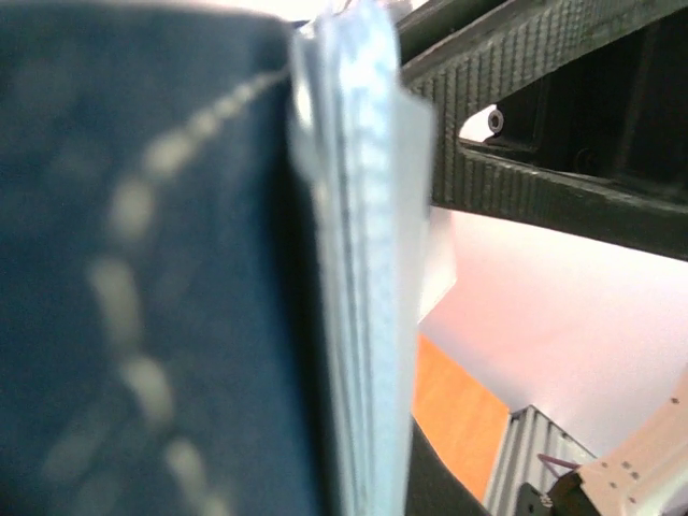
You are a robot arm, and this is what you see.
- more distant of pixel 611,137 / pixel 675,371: Pixel 675,371.
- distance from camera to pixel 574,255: 71 centimeters.
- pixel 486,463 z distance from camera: 61 centimeters.
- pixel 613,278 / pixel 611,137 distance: 72 centimeters.
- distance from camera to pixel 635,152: 9 centimeters.
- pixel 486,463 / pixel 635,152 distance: 64 centimeters.
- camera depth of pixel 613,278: 69 centimeters.
